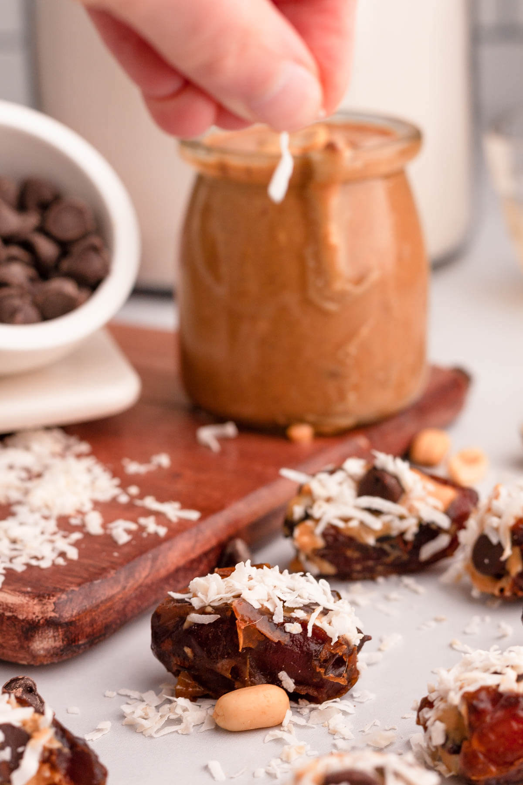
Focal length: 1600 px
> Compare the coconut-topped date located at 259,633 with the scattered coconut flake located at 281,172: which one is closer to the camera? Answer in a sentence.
When the coconut-topped date located at 259,633 and the scattered coconut flake located at 281,172 are compared by distance to the camera, the closer is the coconut-topped date.
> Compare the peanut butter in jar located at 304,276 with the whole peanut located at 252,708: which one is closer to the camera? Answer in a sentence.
When the peanut butter in jar located at 304,276 and the whole peanut located at 252,708 are compared by distance to the camera, the closer is the whole peanut.
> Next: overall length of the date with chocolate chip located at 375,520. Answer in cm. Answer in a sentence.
Measured along its longest side, the date with chocolate chip located at 375,520 is about 4.4 centimeters.
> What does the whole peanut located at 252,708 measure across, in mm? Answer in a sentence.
Width-wise, the whole peanut located at 252,708 comes in at 8 millimeters.
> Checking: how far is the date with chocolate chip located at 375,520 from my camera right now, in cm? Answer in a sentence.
The distance from the camera to the date with chocolate chip located at 375,520 is 36.1 centimeters.
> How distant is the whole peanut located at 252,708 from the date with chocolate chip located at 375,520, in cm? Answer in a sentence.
Going straight from the date with chocolate chip located at 375,520 to the whole peanut located at 252,708 covers 6.5 centimeters.
